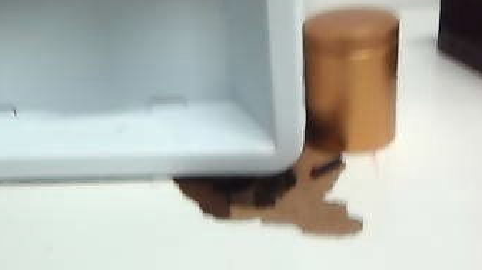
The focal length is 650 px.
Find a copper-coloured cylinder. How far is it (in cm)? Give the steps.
Position in the image: (351, 42)
Edge pixels: (351, 9), (351, 150)
Apparent size = 150 − 9 = 141 px
Actual size ≈ 7.1 cm
Distance = focal length × actual size ÷ apparent size = 650 × 7.1 ÷ 141 = 32.7 cm
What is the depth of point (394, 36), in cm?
31.1
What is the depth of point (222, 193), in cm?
31.8
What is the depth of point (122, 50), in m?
0.348
